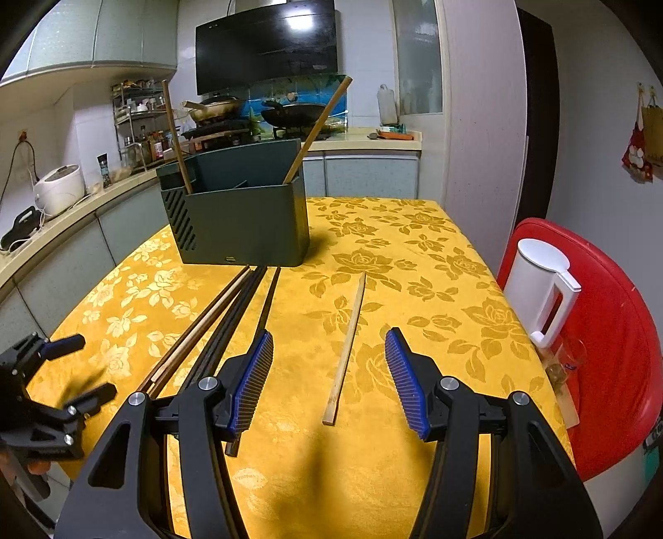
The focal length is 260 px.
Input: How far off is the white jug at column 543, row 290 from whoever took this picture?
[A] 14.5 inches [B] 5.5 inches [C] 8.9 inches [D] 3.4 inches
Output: A
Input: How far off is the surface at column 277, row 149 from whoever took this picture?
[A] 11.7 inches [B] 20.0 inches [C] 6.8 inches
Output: A
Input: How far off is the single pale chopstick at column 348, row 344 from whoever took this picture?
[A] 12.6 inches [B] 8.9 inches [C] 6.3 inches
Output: B
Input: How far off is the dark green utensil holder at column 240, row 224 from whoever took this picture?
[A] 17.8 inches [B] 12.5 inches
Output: B
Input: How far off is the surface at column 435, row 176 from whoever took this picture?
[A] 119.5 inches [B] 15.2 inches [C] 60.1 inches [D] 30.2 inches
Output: D
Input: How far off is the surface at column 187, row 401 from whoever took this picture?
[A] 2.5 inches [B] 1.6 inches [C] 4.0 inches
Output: A
